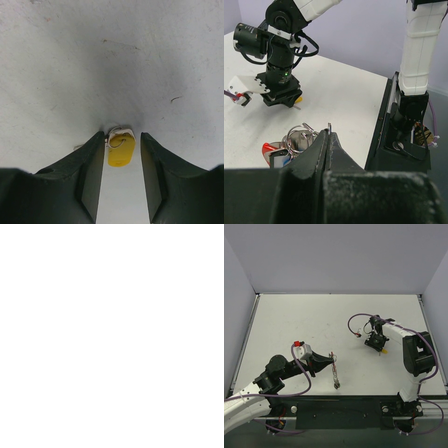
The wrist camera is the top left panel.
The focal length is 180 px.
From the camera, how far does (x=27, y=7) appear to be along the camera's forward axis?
8.4cm

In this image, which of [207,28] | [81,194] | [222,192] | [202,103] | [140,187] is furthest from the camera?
[140,187]

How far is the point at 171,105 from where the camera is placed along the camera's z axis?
134 mm

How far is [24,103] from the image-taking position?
0.12m

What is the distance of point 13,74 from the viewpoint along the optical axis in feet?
0.35

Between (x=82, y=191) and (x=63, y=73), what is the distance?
0.222 ft

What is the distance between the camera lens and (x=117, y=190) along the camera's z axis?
228 millimetres

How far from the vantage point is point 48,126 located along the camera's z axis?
0.456ft

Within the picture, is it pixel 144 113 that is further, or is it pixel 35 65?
pixel 144 113

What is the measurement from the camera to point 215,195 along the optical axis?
33 mm

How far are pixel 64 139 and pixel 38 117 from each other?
0.097 feet

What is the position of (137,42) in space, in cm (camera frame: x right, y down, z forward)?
(1.4, -3.8, 9.9)

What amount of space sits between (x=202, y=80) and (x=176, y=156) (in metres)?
0.06

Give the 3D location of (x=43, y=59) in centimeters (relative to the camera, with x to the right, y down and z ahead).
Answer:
(-3.7, -2.9, 10.2)

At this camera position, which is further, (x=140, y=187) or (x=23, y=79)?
(x=140, y=187)

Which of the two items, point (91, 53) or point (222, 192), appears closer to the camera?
point (222, 192)

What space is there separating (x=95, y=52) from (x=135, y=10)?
0.096ft

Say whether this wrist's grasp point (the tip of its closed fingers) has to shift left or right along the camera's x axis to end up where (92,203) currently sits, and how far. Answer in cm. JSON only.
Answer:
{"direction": "left", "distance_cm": 1.8}

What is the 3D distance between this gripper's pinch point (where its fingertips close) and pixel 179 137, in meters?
0.06

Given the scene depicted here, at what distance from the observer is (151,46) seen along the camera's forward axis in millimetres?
101

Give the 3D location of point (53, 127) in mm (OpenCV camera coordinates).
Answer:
(-43, 11, 140)

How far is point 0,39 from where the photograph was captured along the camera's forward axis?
93mm

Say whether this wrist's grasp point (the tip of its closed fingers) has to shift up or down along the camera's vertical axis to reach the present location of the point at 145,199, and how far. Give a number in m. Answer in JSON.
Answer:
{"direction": "down", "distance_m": 0.107}

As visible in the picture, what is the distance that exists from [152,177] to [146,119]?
0.06 meters

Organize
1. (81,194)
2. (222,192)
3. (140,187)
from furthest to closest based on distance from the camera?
(140,187)
(81,194)
(222,192)

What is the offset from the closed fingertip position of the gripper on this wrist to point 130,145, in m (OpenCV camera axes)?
(0.008, 0.010, 0.006)

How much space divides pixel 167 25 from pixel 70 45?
5.2 cm
